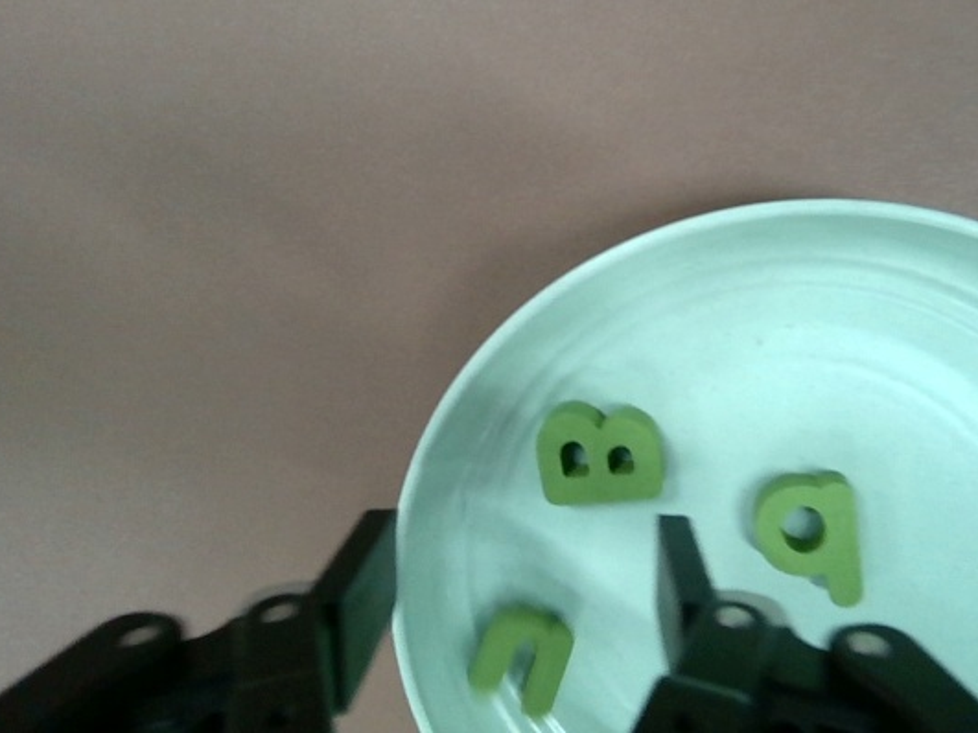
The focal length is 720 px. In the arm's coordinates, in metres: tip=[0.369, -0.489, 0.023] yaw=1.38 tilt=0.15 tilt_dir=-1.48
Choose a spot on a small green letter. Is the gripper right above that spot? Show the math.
Small green letter: at (826, 553)
Spot straight below the gripper: (542, 528)
Gap right in the picture ≈ 0.069 m
Gap up in the picture ≈ 0.000 m
Picture right, in the arm's axes = (cos(yaw), sin(yaw)) = (cos(1.38), sin(1.38)) = (0.190, 0.982)
Picture up, in the arm's axes = (-sin(yaw), cos(yaw)) = (-0.982, 0.190)
Move = gap right × picture right + gap up × picture up = 0.069 × (0.190, 0.982) + 0.000 × (-0.982, 0.190) = (0.013, 0.068) m
New position = tip + move = (0.369, -0.489) + (0.013, 0.068) = (0.382, -0.421) m
Distance to move = √(0.013² + 0.068²) = 0.069 m
Lined up (within 0.02 m)? 0.069 ≥ 0.02, so no
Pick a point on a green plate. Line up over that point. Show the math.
Green plate: at (919, 354)
Spot straight below the gripper: (542, 528)
Gap right in the picture ≈ 0.091 m
Gap up in the picture ≈ 0.047 m
Picture right, in the arm's axes = (cos(yaw), sin(yaw)) = (cos(1.38), sin(1.38)) = (0.190, 0.982)
Picture up, in the arm's axes = (-sin(yaw), cos(yaw)) = (-0.982, 0.190)
Move = gap right × picture right + gap up × picture up = 0.091 × (0.190, 0.982) + 0.047 × (-0.982, 0.190) = (-0.029, 0.098) m
New position = tip + move = (0.369, -0.489) + (-0.029, 0.098) = (0.340, -0.391) m
Distance to move = √((-0.029)² + 0.098²) = 0.102 m
Lined up to begin with (within 0.02 m)? 0.102 ≥ 0.02, so no
